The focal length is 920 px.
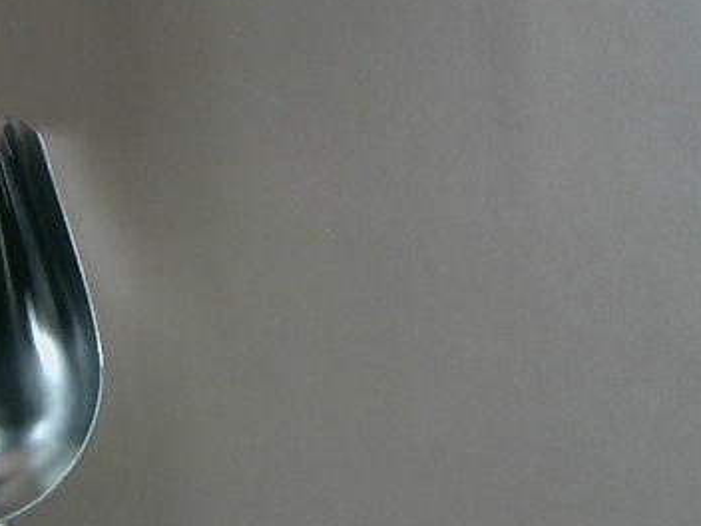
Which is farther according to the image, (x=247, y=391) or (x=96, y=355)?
(x=247, y=391)

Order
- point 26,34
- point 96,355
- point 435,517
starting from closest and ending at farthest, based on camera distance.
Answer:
point 96,355, point 26,34, point 435,517

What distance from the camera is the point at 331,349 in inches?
14.10

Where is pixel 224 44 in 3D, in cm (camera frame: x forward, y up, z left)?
(34.7, 8.4, 4.9)

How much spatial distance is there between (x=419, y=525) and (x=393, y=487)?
1.8cm

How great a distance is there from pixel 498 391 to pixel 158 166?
0.515ft

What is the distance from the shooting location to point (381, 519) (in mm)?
364

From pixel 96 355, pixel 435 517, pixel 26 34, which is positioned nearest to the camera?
pixel 96 355

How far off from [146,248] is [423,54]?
13.0cm

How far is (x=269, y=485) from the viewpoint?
1.183 feet

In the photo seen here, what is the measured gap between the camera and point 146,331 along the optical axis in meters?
0.35

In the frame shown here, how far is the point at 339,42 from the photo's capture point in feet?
1.15

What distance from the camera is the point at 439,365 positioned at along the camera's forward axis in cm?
36.1

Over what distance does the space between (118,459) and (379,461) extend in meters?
0.10

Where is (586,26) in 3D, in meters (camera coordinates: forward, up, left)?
(0.354, 0.091, -0.091)

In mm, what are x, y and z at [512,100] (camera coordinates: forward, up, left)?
(355, 63, -63)

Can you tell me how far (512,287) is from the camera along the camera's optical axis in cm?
36.0

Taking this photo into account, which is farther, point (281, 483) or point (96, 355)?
point (281, 483)

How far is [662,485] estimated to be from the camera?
369 millimetres

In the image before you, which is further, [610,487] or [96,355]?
[610,487]

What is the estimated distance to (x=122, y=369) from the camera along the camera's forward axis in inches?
13.95

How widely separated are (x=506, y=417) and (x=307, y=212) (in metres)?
0.11

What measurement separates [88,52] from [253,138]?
2.82 inches
